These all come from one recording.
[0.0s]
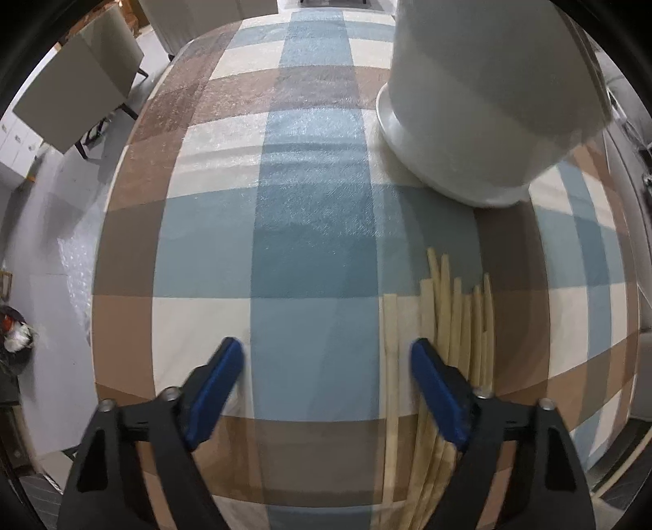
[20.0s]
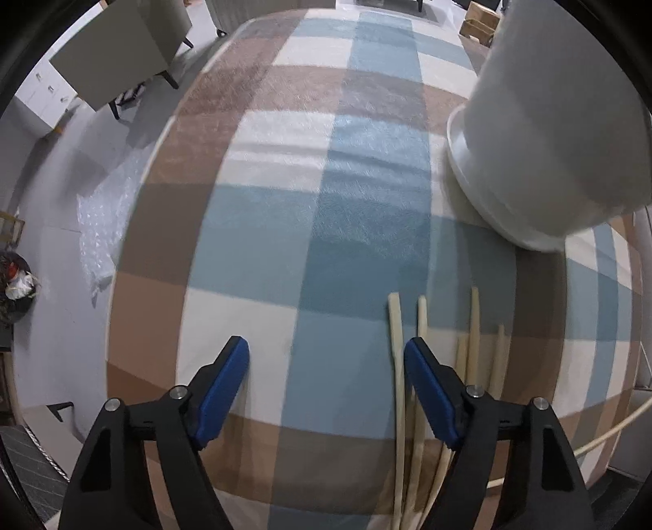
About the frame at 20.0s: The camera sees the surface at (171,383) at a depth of 11.6 centimeters.
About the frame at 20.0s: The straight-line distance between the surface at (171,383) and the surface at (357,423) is 10.6 centimeters.
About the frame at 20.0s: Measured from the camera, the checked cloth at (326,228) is 12.8 centimeters away.
